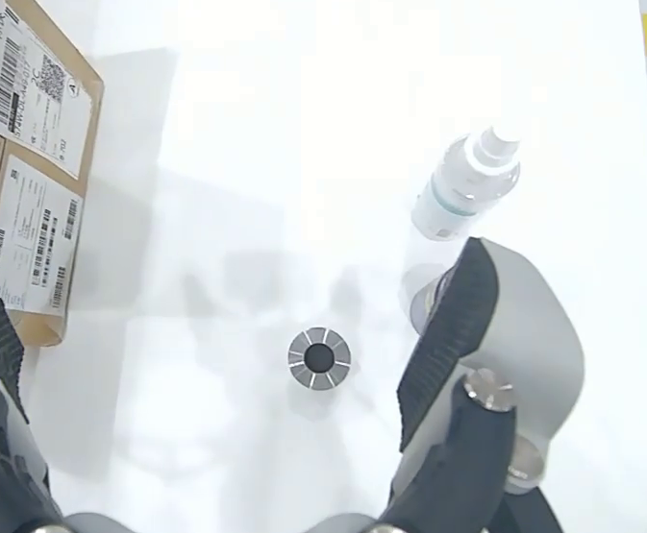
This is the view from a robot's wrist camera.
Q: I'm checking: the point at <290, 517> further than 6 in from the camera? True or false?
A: True
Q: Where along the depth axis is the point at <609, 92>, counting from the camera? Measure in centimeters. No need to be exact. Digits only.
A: 36
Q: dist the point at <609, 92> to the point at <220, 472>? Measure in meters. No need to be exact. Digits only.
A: 0.39
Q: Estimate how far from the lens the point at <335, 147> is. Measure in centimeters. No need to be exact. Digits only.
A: 36
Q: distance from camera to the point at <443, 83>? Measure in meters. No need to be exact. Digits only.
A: 0.36
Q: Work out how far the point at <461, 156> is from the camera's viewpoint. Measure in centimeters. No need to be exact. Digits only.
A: 25
